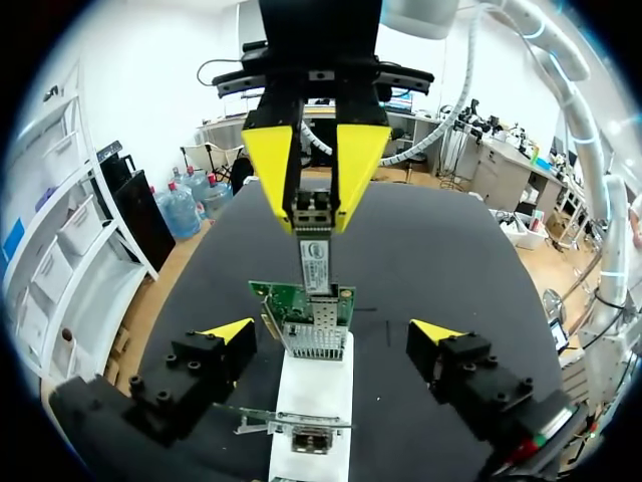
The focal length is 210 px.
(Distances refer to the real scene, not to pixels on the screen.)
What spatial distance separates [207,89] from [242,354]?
298.0 centimetres

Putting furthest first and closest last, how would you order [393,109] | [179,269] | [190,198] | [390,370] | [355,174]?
[393,109]
[190,198]
[179,269]
[390,370]
[355,174]

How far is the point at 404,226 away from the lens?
1.319 ft

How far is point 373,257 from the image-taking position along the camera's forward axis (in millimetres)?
342

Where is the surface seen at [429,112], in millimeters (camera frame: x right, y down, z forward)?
(1265, -1692, 2089)

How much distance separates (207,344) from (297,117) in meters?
0.115

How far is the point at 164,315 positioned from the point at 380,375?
12.81 inches

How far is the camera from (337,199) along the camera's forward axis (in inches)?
3.63

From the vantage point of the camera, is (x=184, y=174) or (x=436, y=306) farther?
(x=184, y=174)

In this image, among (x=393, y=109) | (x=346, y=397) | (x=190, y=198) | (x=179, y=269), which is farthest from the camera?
(x=393, y=109)

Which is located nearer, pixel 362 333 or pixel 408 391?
pixel 408 391

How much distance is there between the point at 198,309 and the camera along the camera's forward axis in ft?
0.853

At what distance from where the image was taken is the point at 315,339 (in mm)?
167

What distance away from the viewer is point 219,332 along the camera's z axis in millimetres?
80

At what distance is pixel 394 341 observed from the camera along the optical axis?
0.237 metres

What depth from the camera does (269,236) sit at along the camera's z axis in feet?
1.246

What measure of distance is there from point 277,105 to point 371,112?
5.3 centimetres

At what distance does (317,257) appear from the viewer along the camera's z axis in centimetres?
10.3

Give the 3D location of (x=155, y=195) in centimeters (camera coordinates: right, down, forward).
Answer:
(-145.7, -41.8, 127.3)

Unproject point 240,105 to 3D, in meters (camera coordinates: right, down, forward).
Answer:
(-1.073, -1.653, 1.932)

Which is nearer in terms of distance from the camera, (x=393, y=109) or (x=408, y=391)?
(x=408, y=391)

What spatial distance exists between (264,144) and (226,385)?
113 mm

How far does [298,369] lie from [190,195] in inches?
65.86
